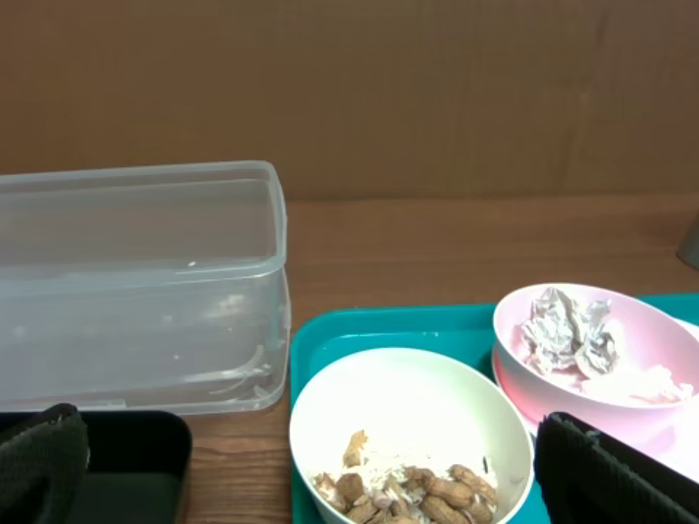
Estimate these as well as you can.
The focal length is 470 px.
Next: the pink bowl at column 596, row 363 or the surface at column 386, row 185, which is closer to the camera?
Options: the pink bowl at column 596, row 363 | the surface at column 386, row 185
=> the pink bowl at column 596, row 363
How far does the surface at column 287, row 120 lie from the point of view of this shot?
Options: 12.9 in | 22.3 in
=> 22.3 in
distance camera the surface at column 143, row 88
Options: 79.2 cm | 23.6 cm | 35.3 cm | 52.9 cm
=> 52.9 cm
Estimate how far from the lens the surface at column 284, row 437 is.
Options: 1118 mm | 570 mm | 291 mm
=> 291 mm
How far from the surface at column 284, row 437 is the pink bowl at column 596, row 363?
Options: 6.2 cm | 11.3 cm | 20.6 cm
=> 20.6 cm
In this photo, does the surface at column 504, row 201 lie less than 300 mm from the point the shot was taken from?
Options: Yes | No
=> No
